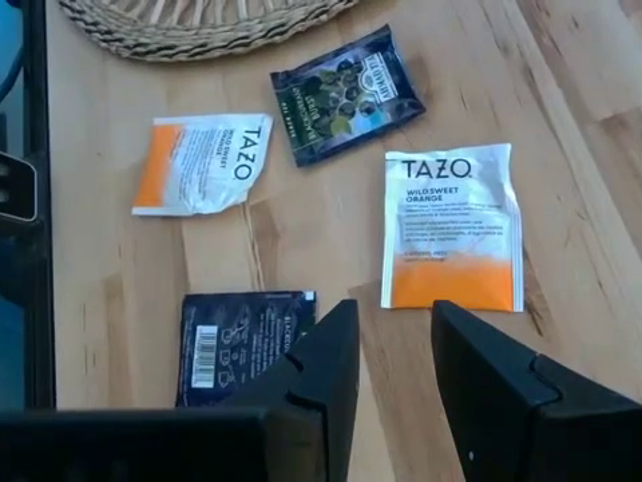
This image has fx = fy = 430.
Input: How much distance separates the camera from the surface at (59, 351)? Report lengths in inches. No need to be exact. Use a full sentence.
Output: In camera coordinates, the surface at (59, 351) has a depth of 11 in.
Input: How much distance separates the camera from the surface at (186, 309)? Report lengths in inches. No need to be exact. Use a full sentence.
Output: In camera coordinates, the surface at (186, 309) has a depth of 10 in.
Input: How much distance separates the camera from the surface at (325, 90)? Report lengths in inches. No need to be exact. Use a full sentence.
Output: In camera coordinates, the surface at (325, 90) has a depth of 10 in.
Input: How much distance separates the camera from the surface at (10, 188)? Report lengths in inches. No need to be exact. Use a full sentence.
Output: In camera coordinates, the surface at (10, 188) has a depth of 11 in.
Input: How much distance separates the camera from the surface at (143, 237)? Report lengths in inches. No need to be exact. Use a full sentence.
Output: In camera coordinates, the surface at (143, 237) has a depth of 11 in.
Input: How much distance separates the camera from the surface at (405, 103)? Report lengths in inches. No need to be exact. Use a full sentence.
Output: In camera coordinates, the surface at (405, 103) has a depth of 9 in.
